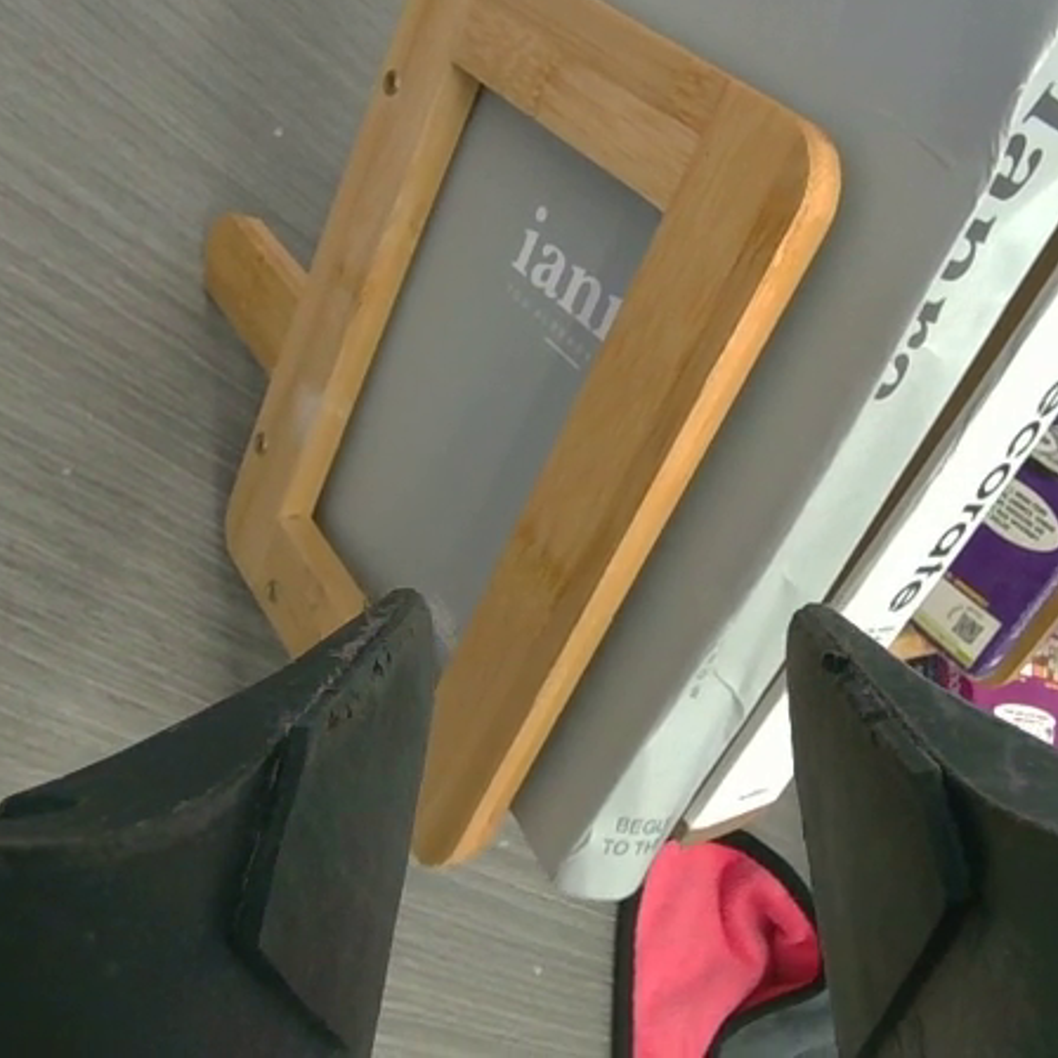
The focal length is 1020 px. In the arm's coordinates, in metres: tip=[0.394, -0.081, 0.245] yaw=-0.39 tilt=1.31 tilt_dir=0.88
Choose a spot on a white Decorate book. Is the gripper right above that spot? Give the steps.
White Decorate book: at (983, 464)
Where the gripper would land: (40, 714)
Gap right in the image ~ 0.113 m
Gap up in the image ~ 0.051 m
Image right, in the arm's axes = (cos(yaw), sin(yaw)) = (cos(-0.39), sin(-0.39)) = (0.925, -0.380)
Image up, in the arm's axes = (-sin(yaw), cos(yaw)) = (0.380, 0.925)
Move = gap right * image right + gap up * image up = 0.113 * (0.925, -0.380) + 0.051 * (0.380, 0.925) = (0.124, 0.004) m
New position = tip + move = (0.394, -0.081) + (0.124, 0.004) = (0.518, -0.077) m
Length of the move = sqrt(0.124**2 + 0.004**2) = 0.124 m
Lined up (within 0.02 m)? 0.124 >= 0.02, so no
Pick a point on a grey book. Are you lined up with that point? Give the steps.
Grey book: at (877, 43)
Where the gripper would land: (40, 714)
Gap right in the image ~ 0.034 m
Gap up in the image ~ 0.105 m
Image right, in the arm's axes = (cos(yaw), sin(yaw)) = (cos(-0.39), sin(-0.39)) = (0.925, -0.380)
Image up, in the arm's axes = (-sin(yaw), cos(yaw)) = (0.380, 0.925)
Move = gap right * image right + gap up * image up = 0.034 * (0.925, -0.380) + 0.105 * (0.380, 0.925) = (0.071, 0.084) m
New position = tip + move = (0.394, -0.081) + (0.071, 0.084) = (0.465, 0.003) m
Length of the move = sqrt(0.071**2 + 0.084**2) = 0.110 m
Lined up (within 0.02 m)? 0.110 >= 0.02, so no
